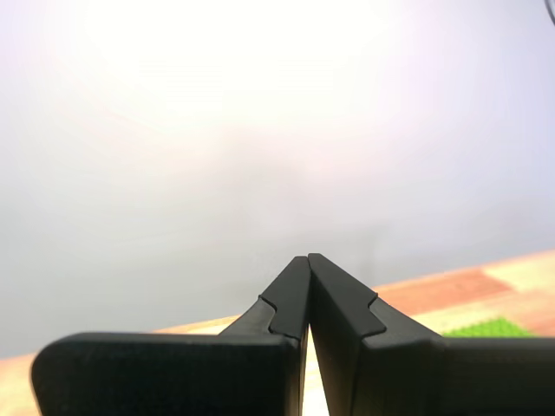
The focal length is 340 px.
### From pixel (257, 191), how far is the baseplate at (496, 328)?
0.703 meters

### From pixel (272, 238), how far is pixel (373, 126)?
0.484 meters

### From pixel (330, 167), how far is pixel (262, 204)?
0.249 meters

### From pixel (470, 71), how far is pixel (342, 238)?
0.716 meters

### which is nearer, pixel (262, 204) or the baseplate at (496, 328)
The baseplate at (496, 328)

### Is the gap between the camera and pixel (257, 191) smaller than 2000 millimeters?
Yes

